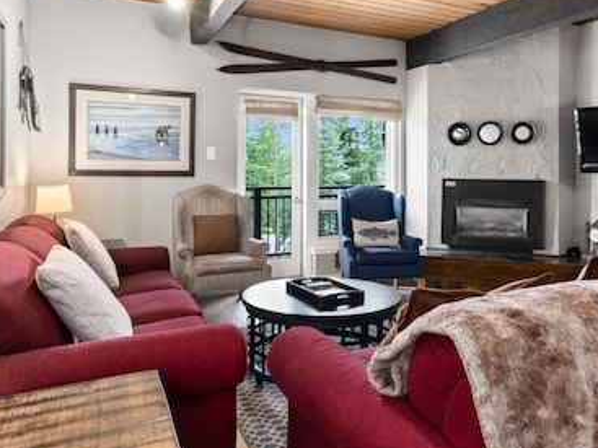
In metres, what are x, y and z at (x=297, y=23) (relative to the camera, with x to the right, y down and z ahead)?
(-0.01, -1.97, 4.92)

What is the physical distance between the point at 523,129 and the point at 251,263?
9.72 feet

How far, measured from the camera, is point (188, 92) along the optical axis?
460cm

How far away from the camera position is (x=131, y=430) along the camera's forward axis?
1.17 meters

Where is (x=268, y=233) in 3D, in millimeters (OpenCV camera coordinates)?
(-312, 91, 5362)

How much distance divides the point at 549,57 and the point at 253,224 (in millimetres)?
3319

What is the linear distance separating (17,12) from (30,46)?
0.75 meters

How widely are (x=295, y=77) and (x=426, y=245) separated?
216 centimetres

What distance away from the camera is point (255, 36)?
190 inches

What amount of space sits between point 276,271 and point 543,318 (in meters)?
4.34

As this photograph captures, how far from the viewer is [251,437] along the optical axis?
7.43 feet

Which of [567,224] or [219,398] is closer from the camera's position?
[219,398]

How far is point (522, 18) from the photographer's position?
12.8 feet

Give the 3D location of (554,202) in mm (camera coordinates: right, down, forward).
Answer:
(2477, -209, 4838)

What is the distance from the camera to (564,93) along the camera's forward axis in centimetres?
476

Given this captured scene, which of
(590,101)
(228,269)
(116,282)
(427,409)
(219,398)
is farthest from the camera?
(590,101)

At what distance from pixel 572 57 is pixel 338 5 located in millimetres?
2375

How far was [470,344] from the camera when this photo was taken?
0.97 meters

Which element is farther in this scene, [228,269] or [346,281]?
[228,269]

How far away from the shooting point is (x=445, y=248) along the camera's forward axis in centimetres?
518

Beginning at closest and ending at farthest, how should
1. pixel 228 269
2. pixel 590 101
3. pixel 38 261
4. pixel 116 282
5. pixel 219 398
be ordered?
1. pixel 219 398
2. pixel 38 261
3. pixel 116 282
4. pixel 228 269
5. pixel 590 101

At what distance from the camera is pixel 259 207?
5.22 m

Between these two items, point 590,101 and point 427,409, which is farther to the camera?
point 590,101
